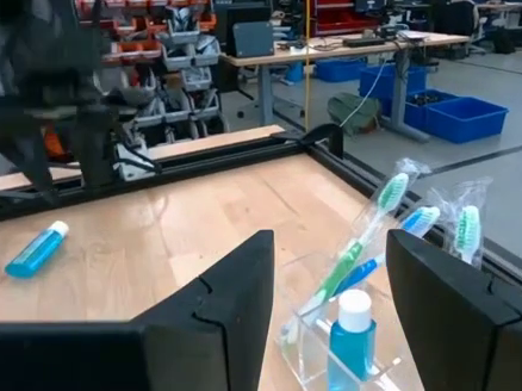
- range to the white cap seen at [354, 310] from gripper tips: 18 cm
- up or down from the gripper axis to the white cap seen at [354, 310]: down
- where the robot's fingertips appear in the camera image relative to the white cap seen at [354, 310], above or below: above
